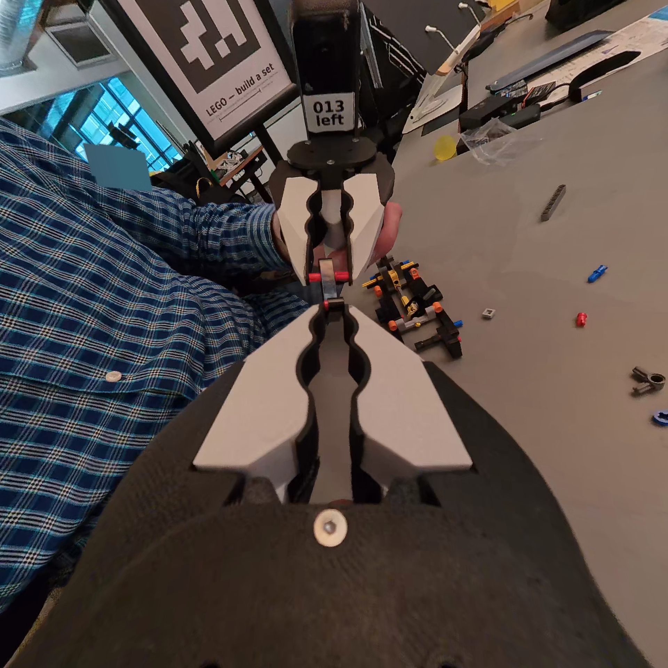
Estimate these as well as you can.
[INFO] closer to camera (the black beam @ column 327, row 281 vs the point at column 641, row 232): black beam @ column 327, row 281
[INFO] range the black beam @ column 327, row 281 to the point at column 473, row 148 (centimeters): 45.7
[INFO] the grey beam @ column 553, row 202 depth value (centimeters): 30.5
[INFO] camera depth of the point at column 406, row 67 (centimeters): 192.7
[INFO] farther target (the point at column 36, row 70, the point at column 326, row 318): point at column 36, row 70
